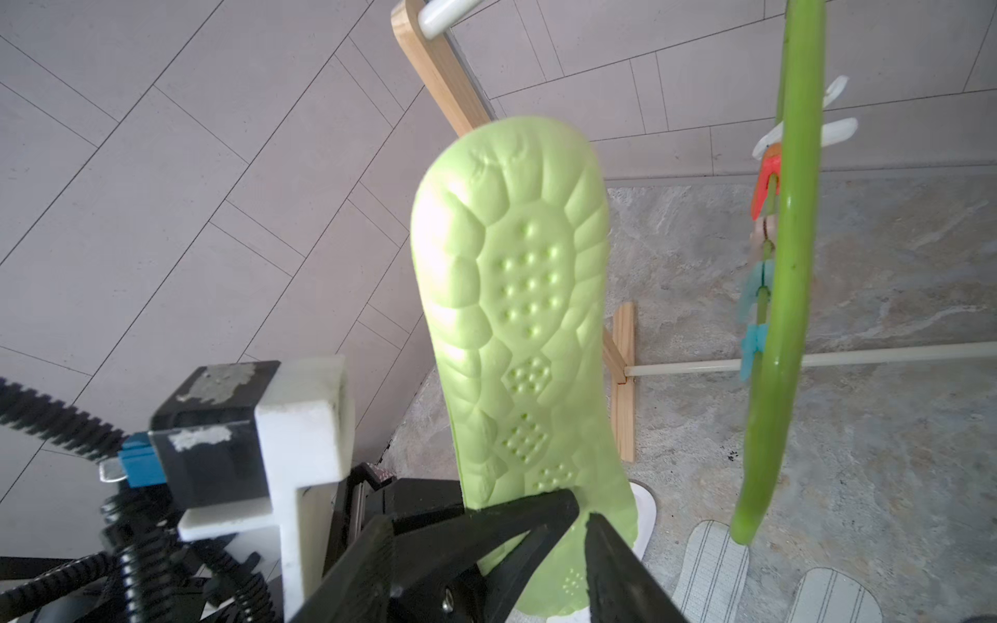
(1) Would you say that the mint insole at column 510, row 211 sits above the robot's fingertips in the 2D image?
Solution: Yes.
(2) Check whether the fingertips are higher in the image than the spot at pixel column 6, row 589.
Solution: Yes.
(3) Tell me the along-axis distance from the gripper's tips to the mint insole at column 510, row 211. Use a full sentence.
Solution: Depth-wise, along the approach, the mint insole at column 510, row 211 lies in front of the fingers by 39 mm.
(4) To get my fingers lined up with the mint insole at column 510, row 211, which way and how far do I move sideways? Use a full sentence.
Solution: Centering the tool tip on the mint insole at column 510, row 211 calls for a sideways translation of 7 mm to the right.
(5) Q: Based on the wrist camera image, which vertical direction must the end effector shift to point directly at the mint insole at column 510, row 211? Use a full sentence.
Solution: Pointing the TCP at the mint insole at column 510, row 211 means moving it in the image up.
